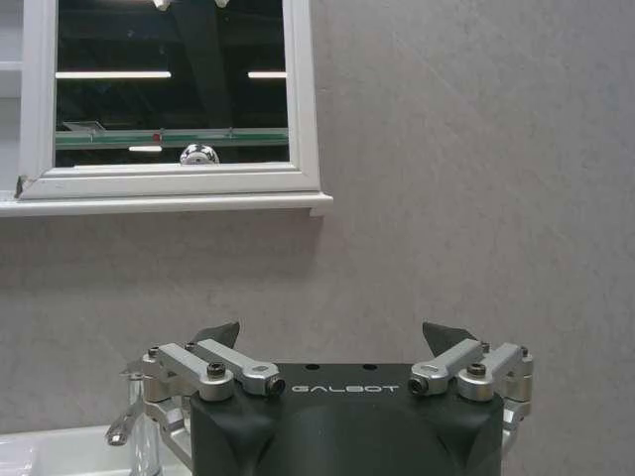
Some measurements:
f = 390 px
Q: Tell me the distance between the camera and point x=565, y=127.
A: 82 cm
Q: Quick one: depth of point x=146, y=443?
A: 60 cm
Q: depth of point x=97, y=265
A: 70 cm
Q: From where this photo was taken, how far away is point x=272, y=26?
A: 69 cm
Q: Depth estimate for point x=77, y=100, please.
A: 64 cm
Q: Give me the direct distance from point x=146, y=443 to point x=565, y=127.
A: 100 cm
Q: Work out how far point x=308, y=49 is from the camera's viewpoint.
A: 68 cm
